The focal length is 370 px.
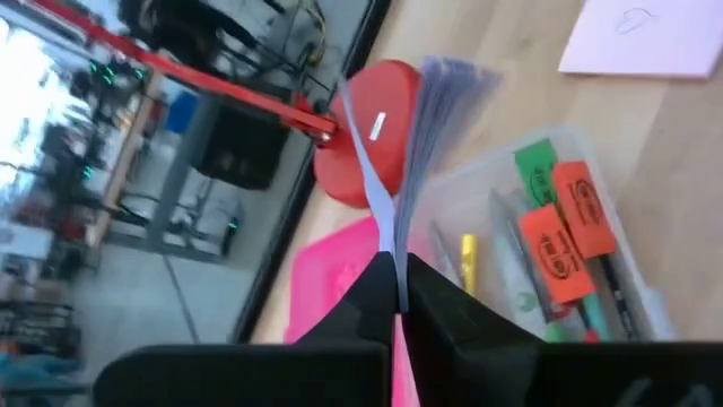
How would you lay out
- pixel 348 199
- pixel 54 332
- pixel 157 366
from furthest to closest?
pixel 54 332 → pixel 348 199 → pixel 157 366

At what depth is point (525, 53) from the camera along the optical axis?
270 mm

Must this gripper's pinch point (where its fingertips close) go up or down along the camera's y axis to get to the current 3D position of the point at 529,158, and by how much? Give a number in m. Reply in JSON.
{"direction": "up", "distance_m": 0.047}

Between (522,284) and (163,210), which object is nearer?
(522,284)

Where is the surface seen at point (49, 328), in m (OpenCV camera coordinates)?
(-3.304, 1.272, 3.797)

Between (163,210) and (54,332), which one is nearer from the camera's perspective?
(163,210)

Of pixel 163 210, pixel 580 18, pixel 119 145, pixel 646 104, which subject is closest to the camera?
pixel 646 104

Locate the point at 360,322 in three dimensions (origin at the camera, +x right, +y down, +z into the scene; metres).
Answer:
(-0.001, 0.021, 0.065)

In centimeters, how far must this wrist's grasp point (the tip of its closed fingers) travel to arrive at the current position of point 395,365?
14.2

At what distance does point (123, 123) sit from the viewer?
2.260m

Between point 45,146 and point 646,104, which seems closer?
point 646,104

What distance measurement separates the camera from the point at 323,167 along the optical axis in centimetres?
37.4

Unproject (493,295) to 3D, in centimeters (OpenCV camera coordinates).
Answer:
(8.0, 5.5, 22.6)

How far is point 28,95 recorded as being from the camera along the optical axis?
10.014 ft

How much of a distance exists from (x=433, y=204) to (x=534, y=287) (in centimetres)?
9.7

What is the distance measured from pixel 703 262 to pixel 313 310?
0.278m

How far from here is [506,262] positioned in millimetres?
218

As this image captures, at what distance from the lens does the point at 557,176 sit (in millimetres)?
191

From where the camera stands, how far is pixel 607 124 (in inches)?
8.39

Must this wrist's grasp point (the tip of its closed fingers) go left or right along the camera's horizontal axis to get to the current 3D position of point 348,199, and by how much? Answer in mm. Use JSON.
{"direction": "left", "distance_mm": 25}

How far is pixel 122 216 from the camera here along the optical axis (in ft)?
8.537

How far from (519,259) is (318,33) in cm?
277.5

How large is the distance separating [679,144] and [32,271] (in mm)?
4986

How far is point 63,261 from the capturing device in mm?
3923

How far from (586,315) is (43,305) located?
509.2cm

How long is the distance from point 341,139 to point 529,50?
0.579ft

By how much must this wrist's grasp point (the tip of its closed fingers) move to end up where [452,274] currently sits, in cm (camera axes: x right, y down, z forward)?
(4.8, 2.5, 13.0)
